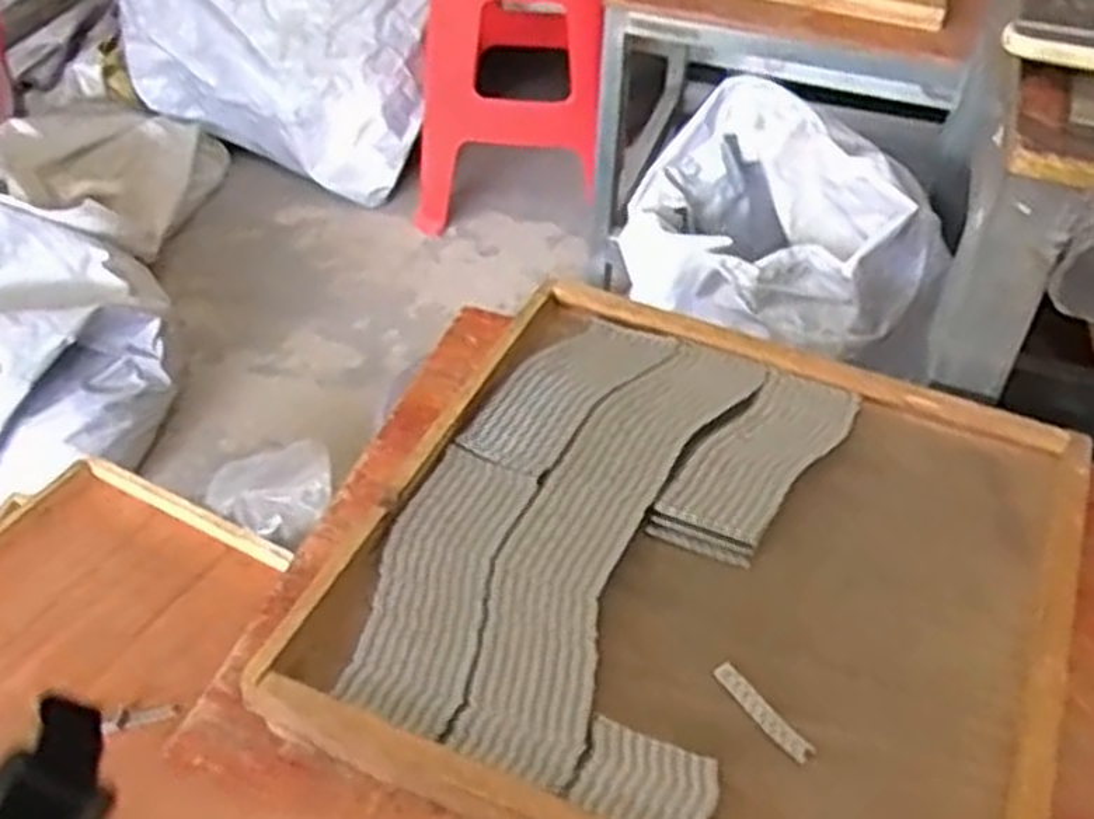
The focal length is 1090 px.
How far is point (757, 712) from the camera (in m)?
0.585
